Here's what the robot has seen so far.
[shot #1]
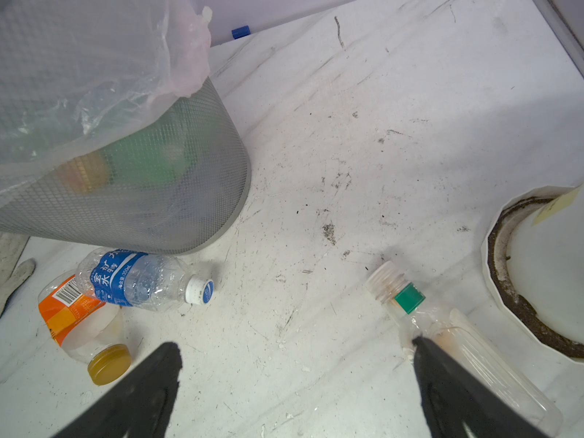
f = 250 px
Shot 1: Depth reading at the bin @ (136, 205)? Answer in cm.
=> About 21.5 centimetres.
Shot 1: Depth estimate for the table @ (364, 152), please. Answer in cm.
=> About 34.0 centimetres.
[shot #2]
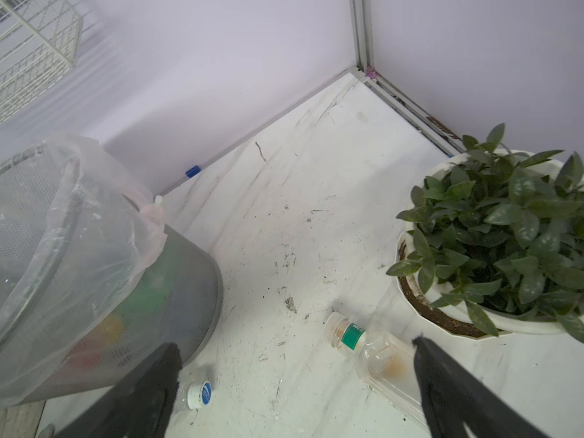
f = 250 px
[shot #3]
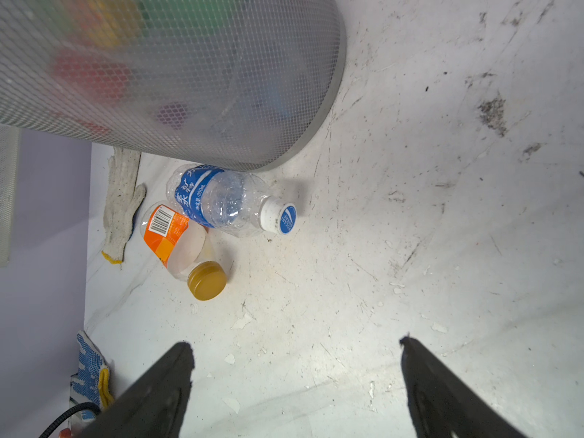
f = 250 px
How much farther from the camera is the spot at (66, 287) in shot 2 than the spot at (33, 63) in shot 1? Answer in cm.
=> 9.9 centimetres.
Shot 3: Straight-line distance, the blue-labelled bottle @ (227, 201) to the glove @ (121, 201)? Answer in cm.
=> About 36.1 centimetres.
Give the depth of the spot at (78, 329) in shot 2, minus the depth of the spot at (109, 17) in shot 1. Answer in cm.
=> 10.4 centimetres.
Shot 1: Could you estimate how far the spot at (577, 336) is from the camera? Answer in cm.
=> About 21.6 centimetres.
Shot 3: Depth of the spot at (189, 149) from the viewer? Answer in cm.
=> About 20.2 centimetres.
